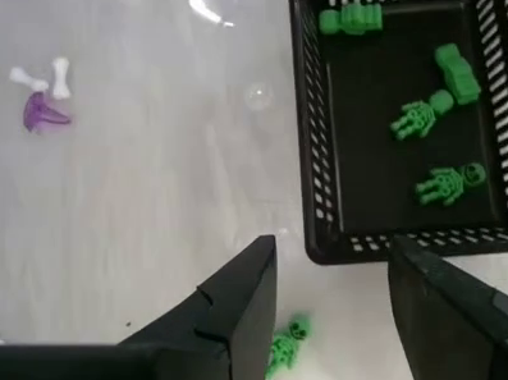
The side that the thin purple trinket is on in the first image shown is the left.
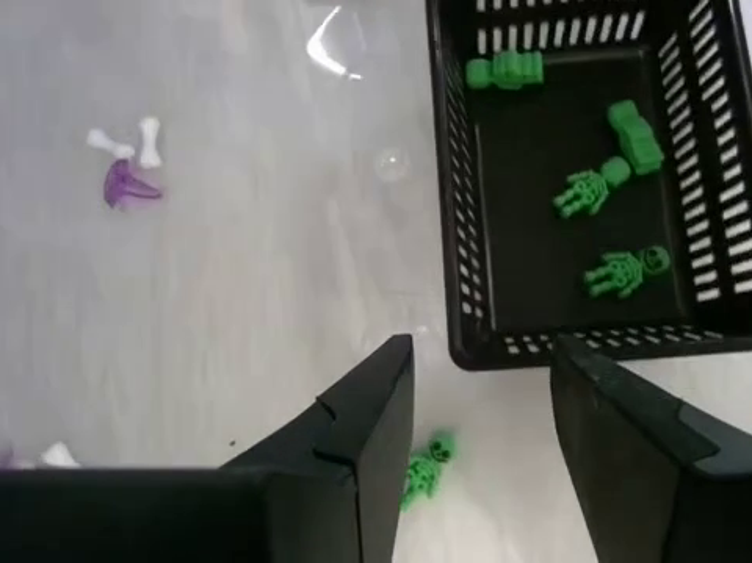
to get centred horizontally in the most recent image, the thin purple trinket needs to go right.
